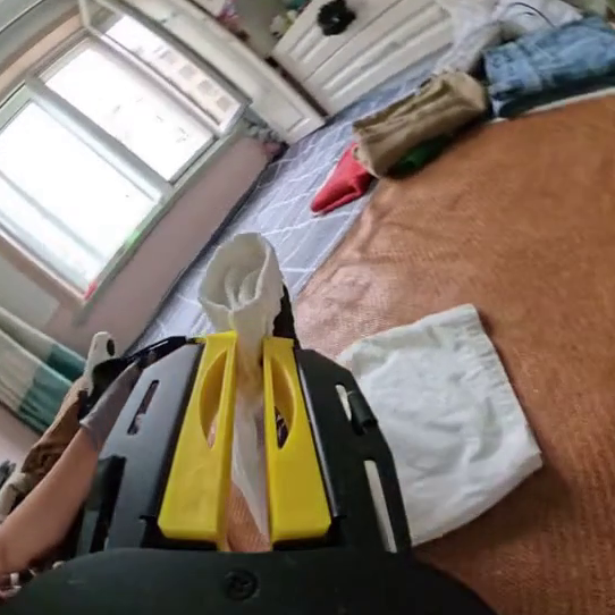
[request] Point [407, 362] — depth? Give it in inches. A rough figure will do.
[reply] 13 inches
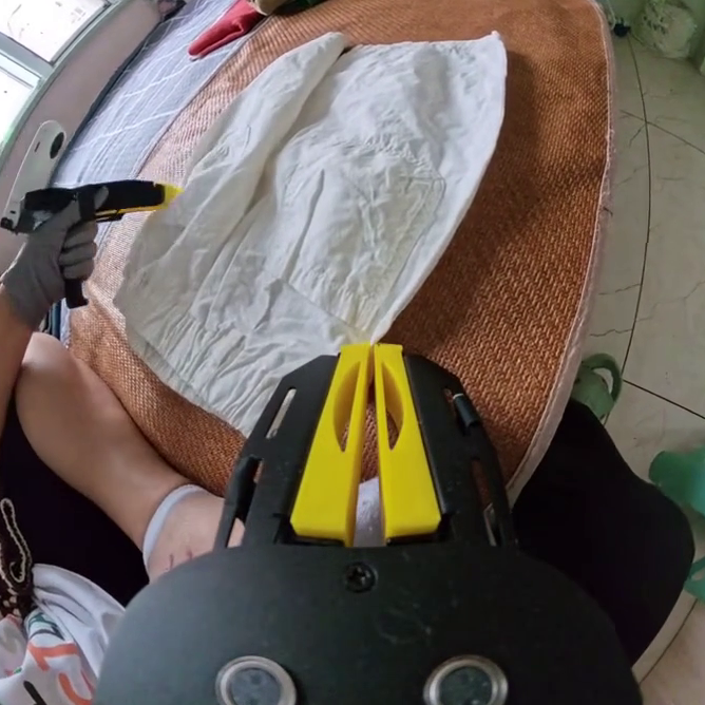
[request] Point [494, 322] — depth? Give it in inches. A rough figure will do.
[reply] 6 inches
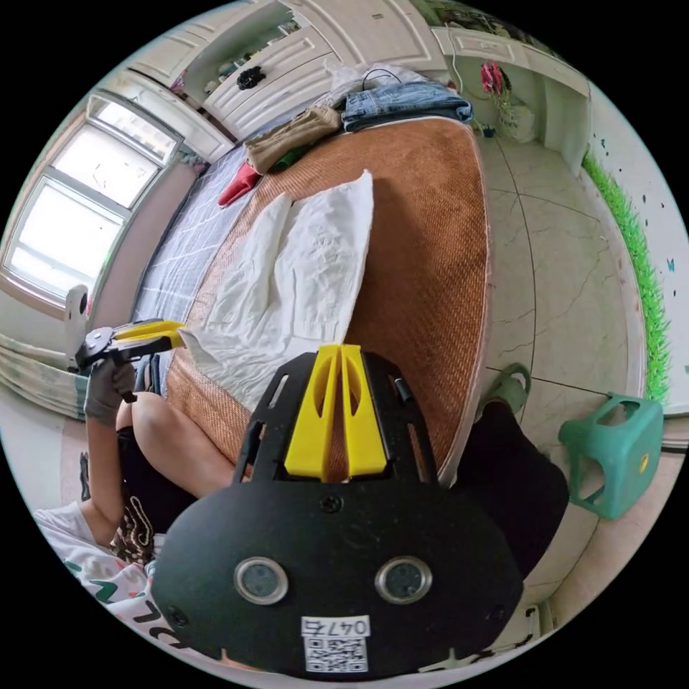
[request] Point [395, 266] — depth? Give it in inches. A rough figure will do.
[reply] 9 inches
